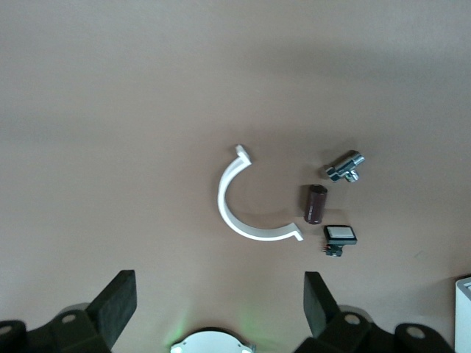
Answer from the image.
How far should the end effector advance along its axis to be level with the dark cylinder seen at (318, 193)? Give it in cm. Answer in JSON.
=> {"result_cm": 28.8}
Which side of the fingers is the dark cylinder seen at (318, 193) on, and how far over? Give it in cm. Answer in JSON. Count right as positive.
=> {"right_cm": 13.7}
